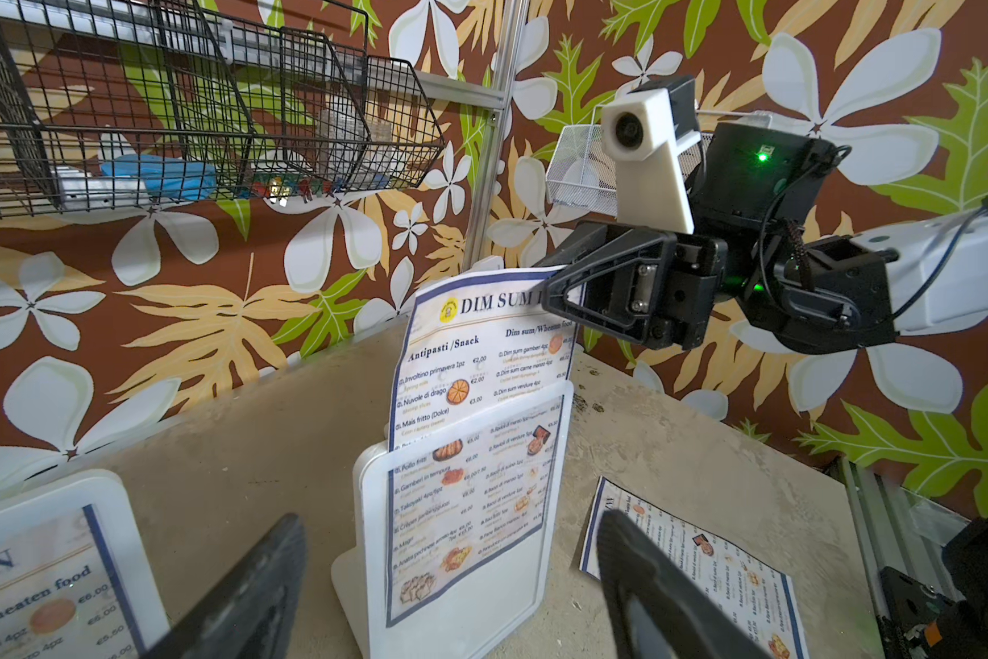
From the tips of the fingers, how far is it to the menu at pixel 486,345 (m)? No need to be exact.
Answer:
0.12 meters.
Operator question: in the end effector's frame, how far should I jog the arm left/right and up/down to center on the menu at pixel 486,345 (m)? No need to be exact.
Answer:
0.02 meters right, 0.02 meters down.
